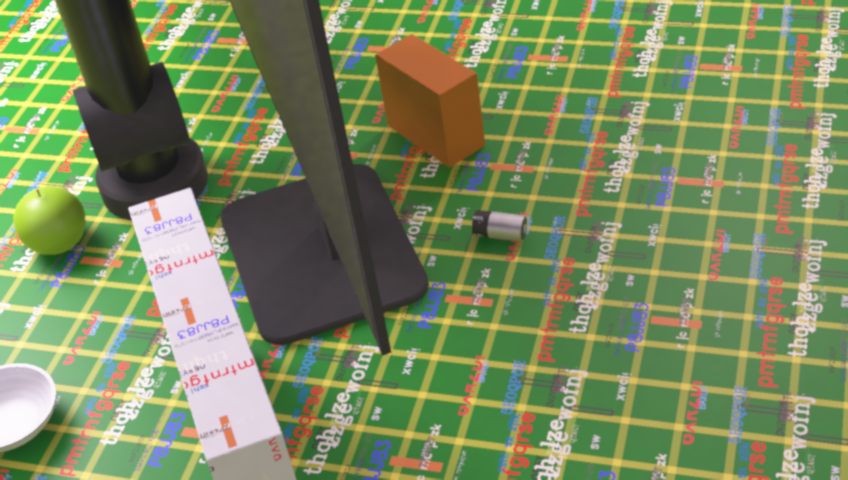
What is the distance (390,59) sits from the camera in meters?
1.42

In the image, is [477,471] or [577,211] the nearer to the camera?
[477,471]

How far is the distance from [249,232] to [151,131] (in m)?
0.14

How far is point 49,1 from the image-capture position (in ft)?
5.83

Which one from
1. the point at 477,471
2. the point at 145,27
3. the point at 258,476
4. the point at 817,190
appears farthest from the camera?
the point at 145,27

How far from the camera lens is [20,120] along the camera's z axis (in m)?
1.59

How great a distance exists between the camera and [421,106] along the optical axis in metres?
1.41

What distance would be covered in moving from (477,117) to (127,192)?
0.37 metres

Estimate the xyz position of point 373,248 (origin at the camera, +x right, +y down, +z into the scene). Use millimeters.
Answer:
(-50, 8, 1338)

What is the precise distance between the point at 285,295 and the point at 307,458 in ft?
0.64

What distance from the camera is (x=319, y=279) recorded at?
4.316 ft

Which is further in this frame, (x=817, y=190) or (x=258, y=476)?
(x=817, y=190)

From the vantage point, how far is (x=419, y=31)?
1622 mm

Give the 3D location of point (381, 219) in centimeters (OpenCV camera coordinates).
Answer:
(-4.3, -2.1, 136.8)

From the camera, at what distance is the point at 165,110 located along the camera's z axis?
4.474 feet

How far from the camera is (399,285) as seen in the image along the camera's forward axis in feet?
4.25

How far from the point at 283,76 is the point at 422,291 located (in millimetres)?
273
